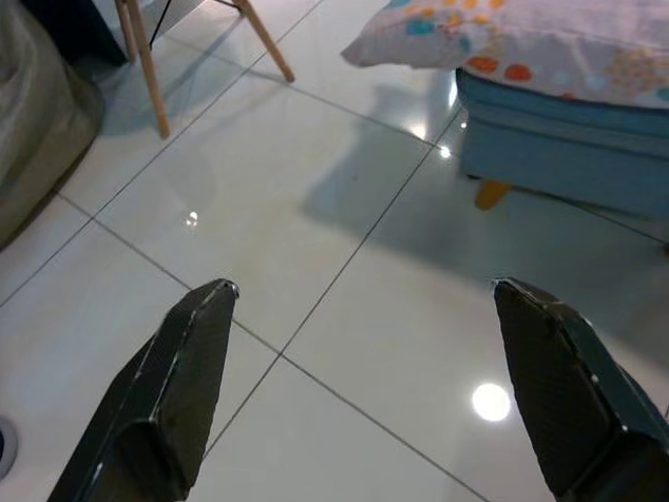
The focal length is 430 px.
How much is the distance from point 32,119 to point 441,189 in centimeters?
94.5
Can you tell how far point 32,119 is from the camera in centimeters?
99.2
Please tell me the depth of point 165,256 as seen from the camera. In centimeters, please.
103.3
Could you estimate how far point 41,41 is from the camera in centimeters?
102.3
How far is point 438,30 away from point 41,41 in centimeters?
96.2
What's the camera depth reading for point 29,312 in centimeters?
100.4
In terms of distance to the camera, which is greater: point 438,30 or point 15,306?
point 15,306
